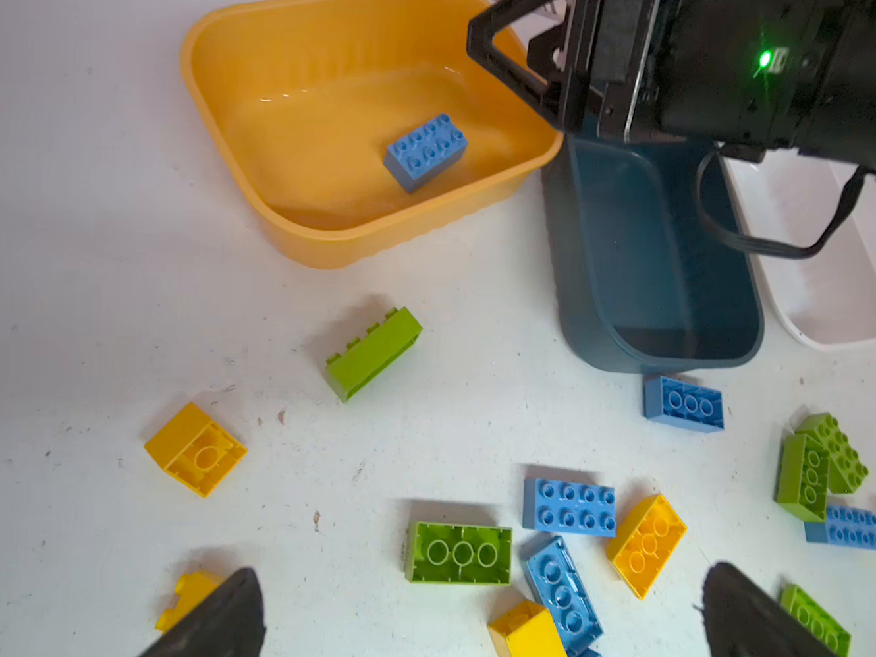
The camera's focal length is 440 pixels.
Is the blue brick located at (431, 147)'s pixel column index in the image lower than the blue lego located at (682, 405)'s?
Yes
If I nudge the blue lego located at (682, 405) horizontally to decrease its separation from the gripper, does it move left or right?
Left
